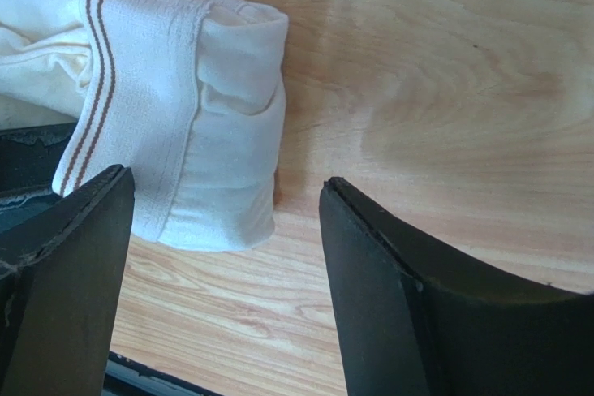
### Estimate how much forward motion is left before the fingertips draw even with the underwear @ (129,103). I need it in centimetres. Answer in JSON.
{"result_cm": 1.8}

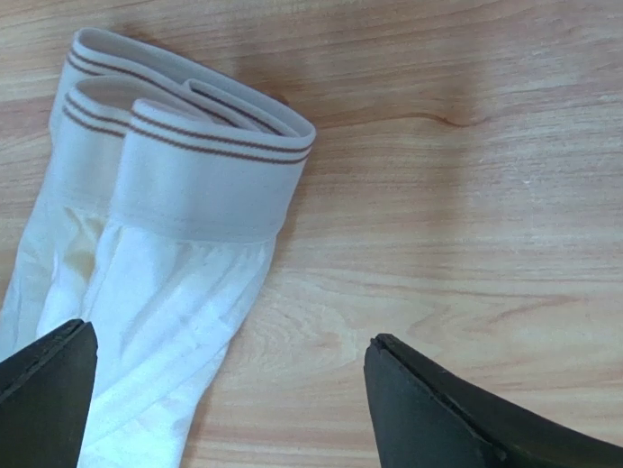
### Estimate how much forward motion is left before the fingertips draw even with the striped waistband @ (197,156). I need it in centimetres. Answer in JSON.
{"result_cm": 5.3}

